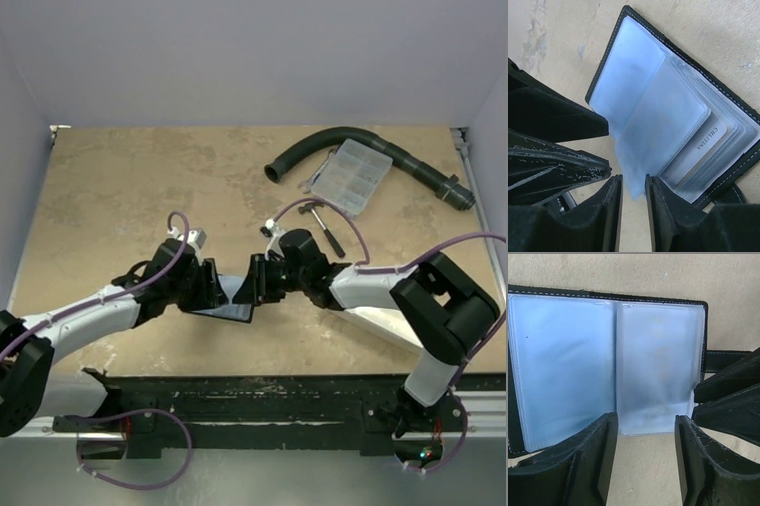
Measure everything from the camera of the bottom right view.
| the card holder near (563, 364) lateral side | left |
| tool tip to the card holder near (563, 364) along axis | 0.022 m |
